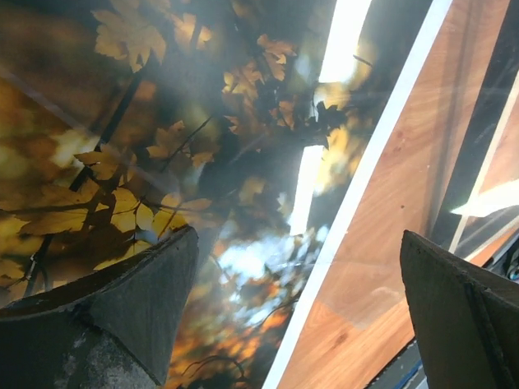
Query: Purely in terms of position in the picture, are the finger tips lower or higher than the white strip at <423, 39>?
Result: Lower.
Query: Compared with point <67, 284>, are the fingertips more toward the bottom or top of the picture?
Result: Top.
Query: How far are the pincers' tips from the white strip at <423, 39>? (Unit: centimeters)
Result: 13.5 cm.
